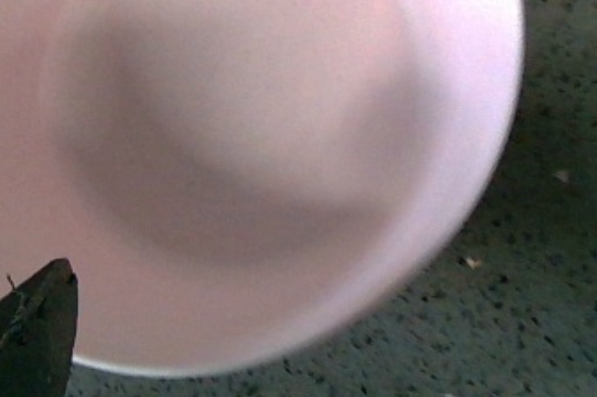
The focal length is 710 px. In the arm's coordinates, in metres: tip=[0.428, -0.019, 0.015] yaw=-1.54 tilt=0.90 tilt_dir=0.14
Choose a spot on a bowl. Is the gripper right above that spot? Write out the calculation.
Bowl: at (197, 50)
Spot straight below the gripper: (372, 295)
Error right in the image ≈ -0.042 m
Error up in the image ≈ 0.060 m
Image right, in the arm's axes = (cos(yaw), sin(yaw)) = (cos(-1.54), sin(-1.54)) = (0.031, -1.000)
Image up, in the arm's axes = (-sin(yaw), cos(yaw)) = (1.000, 0.031)
Move = error right × image right + error up × image up = -0.042 × (0.031, -1.000) + 0.060 × (1.000, 0.031) = (0.059, 0.044) m
New position = tip + move = (0.428, -0.019) + (0.059, 0.044) = (0.487, 0.025) m
Distance to move = √(0.059² + 0.044²) = 0.074 m
Lined up (within 0.02 m)? 0.074 ≥ 0.02, so no
